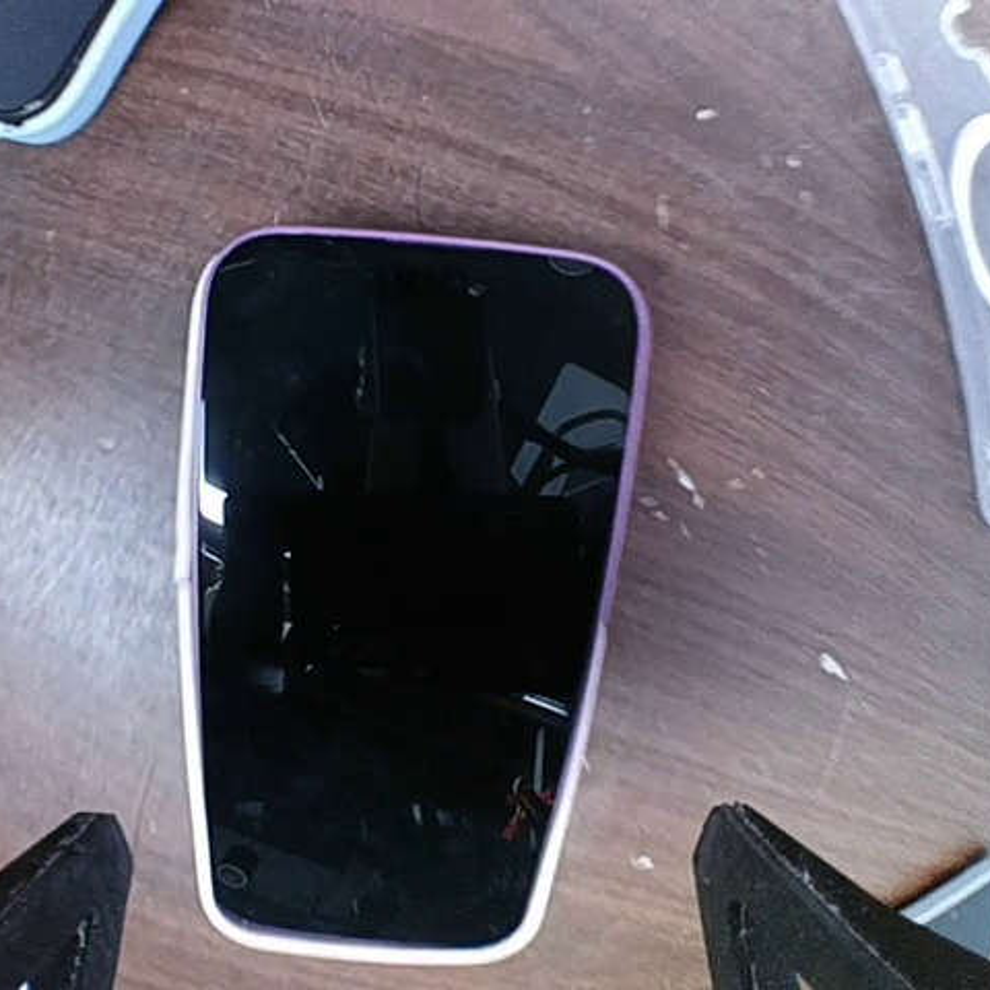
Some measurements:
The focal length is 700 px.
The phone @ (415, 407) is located 7 cm from the end effector's fingertips.
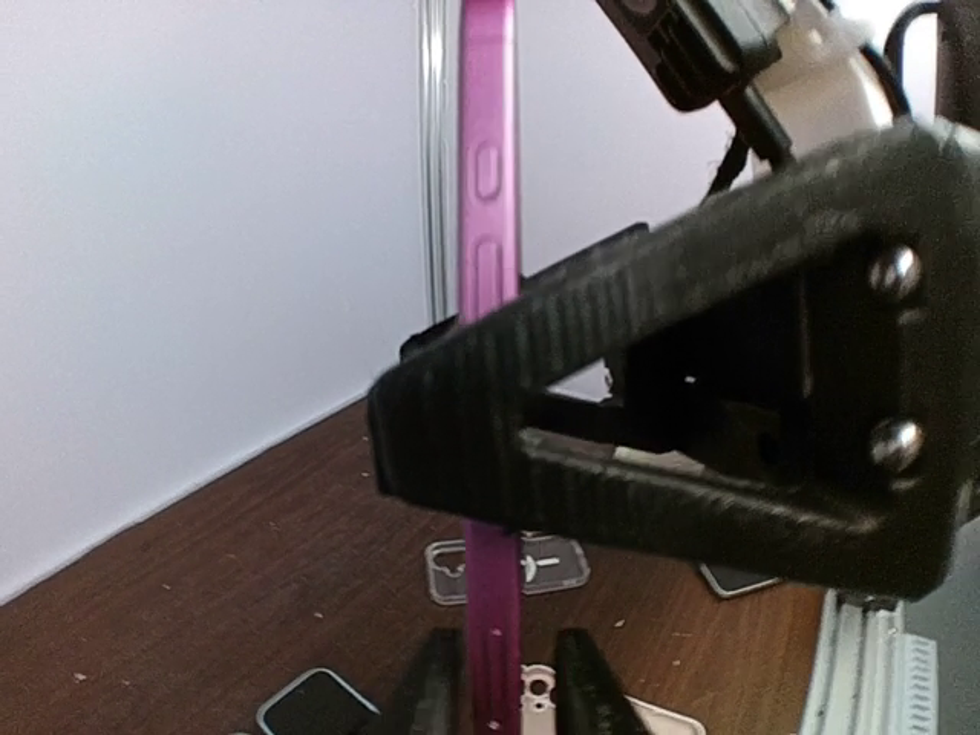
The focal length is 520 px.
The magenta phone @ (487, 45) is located 11 cm from the end effector's fingertips.
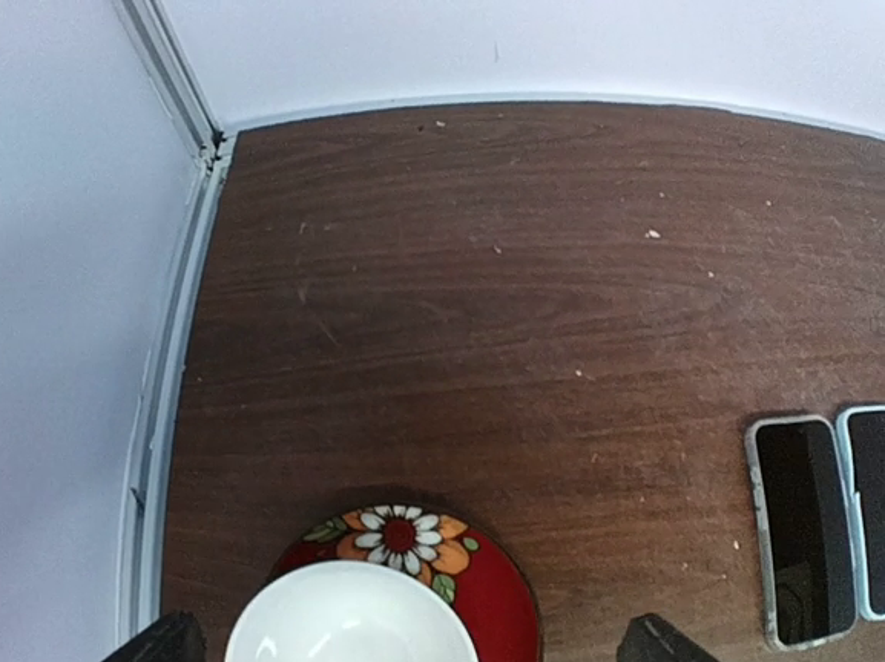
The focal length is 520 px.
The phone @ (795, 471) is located 31 cm from the end effector's fingertips.
